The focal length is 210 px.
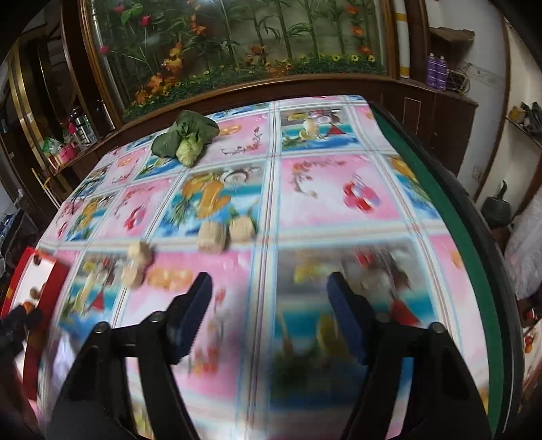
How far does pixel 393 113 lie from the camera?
92.9cm

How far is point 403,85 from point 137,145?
126.5 cm

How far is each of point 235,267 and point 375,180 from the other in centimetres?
18.2

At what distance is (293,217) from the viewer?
201mm

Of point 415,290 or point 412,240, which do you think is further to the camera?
point 412,240

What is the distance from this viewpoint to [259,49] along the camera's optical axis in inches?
33.32

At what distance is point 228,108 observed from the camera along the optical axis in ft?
3.305

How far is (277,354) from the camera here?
4.68 inches

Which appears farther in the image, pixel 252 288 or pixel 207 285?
pixel 252 288

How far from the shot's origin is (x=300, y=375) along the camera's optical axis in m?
0.106

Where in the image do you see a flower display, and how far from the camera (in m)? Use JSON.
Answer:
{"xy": [237, 51], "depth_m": 0.854}

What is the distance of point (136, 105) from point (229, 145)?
1.262m

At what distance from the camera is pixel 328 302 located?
0.138 meters

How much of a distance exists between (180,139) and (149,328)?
12.22 inches

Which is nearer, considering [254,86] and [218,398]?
[218,398]

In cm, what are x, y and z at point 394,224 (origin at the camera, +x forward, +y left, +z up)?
(17.2, -11.9, -0.1)

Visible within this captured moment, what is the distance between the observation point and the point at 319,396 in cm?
9.4

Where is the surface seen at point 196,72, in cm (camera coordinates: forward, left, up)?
(93.9, 42.0, 88.3)
